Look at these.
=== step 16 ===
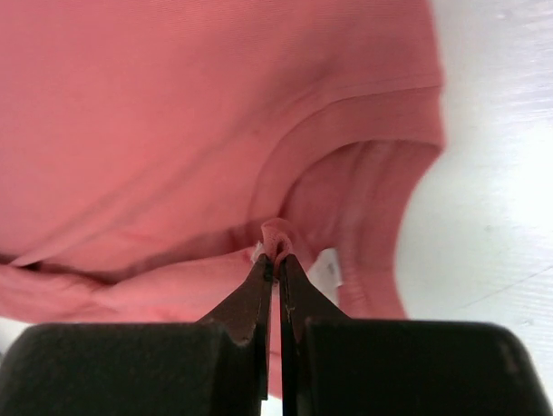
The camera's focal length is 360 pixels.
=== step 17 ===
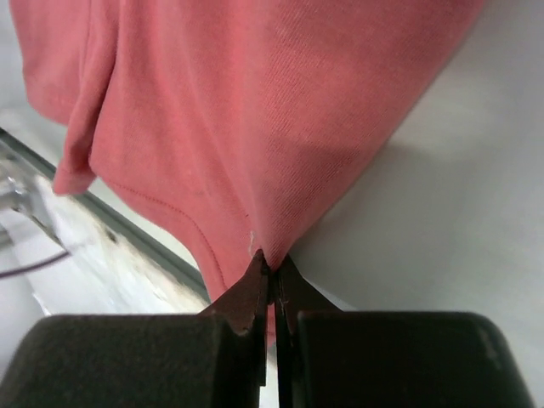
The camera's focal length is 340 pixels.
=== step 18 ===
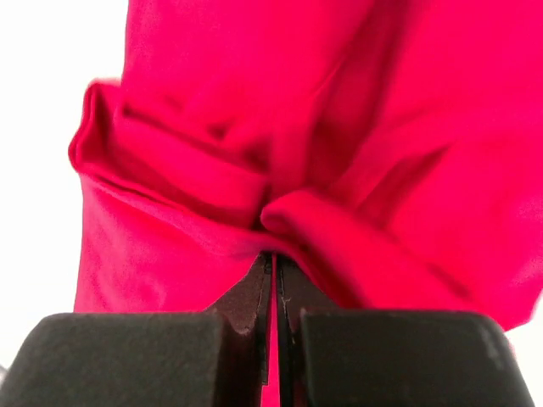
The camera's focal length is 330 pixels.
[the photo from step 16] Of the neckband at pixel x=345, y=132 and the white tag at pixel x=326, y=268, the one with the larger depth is the white tag.
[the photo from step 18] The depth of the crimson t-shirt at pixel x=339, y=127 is 12.2 centimetres.
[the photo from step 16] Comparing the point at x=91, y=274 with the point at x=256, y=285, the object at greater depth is the point at x=91, y=274.
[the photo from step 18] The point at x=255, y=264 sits 12.3 centimetres from the camera.
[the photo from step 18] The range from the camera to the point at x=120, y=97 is 15.4 centimetres.
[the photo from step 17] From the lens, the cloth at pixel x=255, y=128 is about 10.7 centimetres away.
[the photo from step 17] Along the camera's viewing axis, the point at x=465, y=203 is 9.1 centimetres out.
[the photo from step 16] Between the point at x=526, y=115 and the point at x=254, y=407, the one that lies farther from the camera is the point at x=526, y=115.
